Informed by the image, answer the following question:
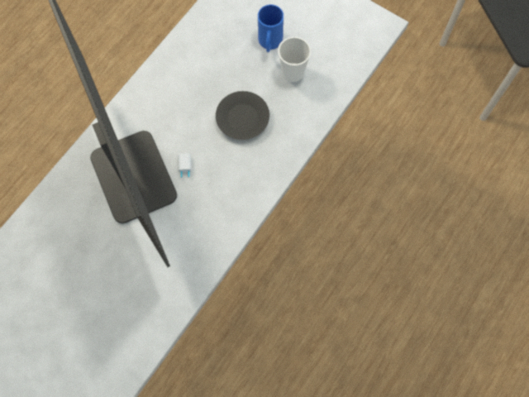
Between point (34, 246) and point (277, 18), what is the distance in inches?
34.12

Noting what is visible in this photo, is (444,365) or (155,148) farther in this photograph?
(444,365)

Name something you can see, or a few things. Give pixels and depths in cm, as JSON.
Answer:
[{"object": "cup", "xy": [294, 55], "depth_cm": 179.4}, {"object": "mug", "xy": [270, 33], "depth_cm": 175.2}]

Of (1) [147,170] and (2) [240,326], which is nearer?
(1) [147,170]

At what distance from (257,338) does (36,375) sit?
1.059 metres

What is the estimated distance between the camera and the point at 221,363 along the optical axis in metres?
2.451

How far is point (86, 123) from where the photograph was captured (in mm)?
2781

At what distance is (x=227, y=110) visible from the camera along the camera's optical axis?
1.773 metres

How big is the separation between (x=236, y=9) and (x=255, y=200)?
1.879 feet

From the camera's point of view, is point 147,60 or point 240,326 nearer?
point 147,60

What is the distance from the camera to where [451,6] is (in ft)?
9.710

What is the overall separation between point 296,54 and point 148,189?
0.532 meters

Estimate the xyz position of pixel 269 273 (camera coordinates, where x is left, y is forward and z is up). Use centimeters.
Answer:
(-1.7, 256.3, -28.6)

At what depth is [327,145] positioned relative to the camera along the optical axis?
274.0 cm

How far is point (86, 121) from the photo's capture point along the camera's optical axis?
2784 millimetres

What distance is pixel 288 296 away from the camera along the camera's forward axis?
8.307 ft

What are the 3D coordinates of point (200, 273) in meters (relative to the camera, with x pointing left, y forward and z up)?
(0.156, 1.633, -0.182)

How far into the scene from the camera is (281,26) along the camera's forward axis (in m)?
1.759
